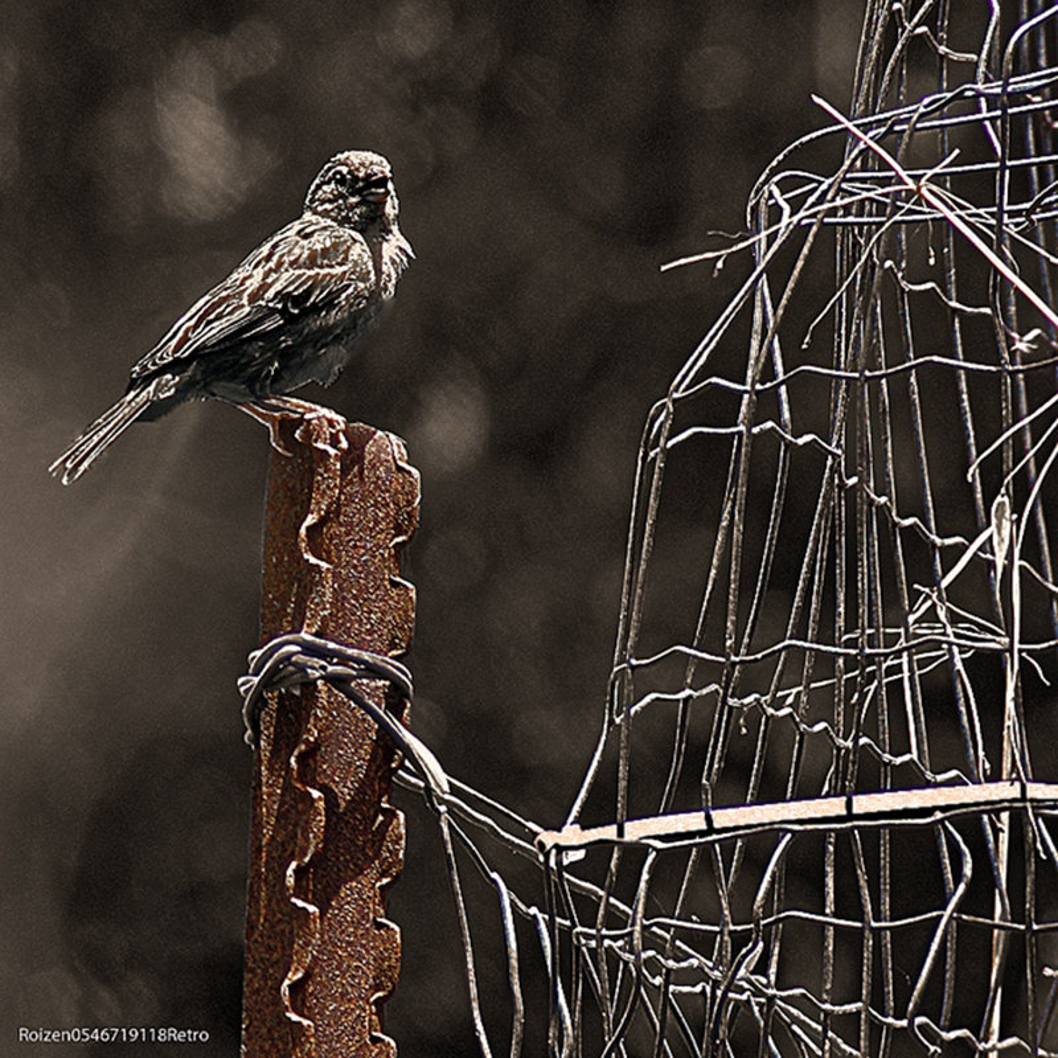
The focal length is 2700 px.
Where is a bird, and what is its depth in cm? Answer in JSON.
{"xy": [274, 312], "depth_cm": 80.6}
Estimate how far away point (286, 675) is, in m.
0.67
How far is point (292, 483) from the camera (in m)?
0.69
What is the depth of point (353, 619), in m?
0.68
